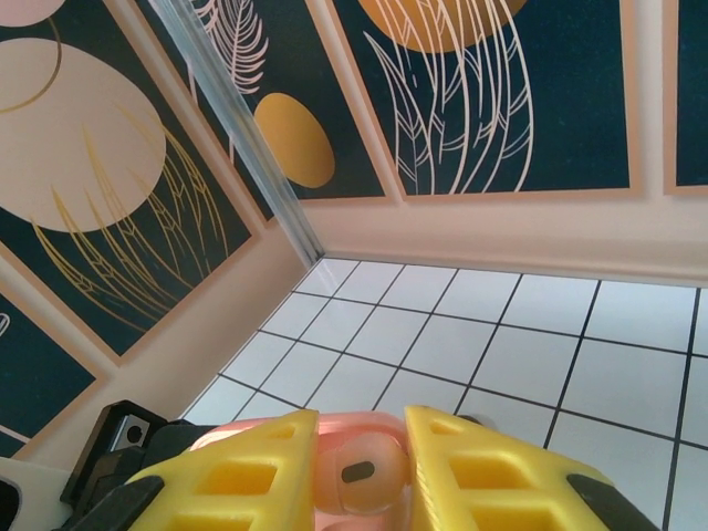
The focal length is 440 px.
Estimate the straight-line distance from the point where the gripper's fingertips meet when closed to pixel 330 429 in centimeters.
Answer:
1.0

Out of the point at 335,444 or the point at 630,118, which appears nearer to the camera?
the point at 335,444

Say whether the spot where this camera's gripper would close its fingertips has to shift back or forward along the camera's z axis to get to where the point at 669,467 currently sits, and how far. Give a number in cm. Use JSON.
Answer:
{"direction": "forward", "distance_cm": 27.6}

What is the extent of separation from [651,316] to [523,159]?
0.766 feet

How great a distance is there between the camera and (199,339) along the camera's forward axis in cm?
75.6

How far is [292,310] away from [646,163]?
56.0cm

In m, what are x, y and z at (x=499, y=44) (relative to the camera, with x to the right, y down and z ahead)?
(0.158, -0.245, 0.471)

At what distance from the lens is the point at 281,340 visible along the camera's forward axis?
0.726m

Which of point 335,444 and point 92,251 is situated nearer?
point 335,444

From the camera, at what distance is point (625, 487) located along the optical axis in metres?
0.371

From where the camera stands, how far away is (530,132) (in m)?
0.517

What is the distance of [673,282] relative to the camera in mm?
511

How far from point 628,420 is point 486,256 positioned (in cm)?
32.1

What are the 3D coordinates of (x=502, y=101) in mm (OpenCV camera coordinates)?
(175, -198, 511)

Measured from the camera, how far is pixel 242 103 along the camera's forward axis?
0.757 m

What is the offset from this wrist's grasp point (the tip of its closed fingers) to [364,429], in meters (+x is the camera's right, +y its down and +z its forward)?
(0.000, 0.002, 0.007)

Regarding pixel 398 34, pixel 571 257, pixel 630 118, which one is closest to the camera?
pixel 630 118

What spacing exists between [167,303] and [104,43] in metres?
0.395

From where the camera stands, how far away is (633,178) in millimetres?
486

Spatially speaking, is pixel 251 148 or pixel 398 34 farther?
pixel 251 148

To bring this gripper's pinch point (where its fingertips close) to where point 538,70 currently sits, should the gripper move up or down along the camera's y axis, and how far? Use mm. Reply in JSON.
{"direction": "up", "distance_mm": 250}

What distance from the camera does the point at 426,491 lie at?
6.4cm

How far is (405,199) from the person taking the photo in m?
0.704

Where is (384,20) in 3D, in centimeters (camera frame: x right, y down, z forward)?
(3.7, -30.1, 52.3)

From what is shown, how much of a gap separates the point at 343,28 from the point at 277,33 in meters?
0.118

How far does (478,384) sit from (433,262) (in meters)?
0.265

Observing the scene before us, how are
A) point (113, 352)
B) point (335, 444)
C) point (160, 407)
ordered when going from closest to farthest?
point (335, 444) < point (113, 352) < point (160, 407)
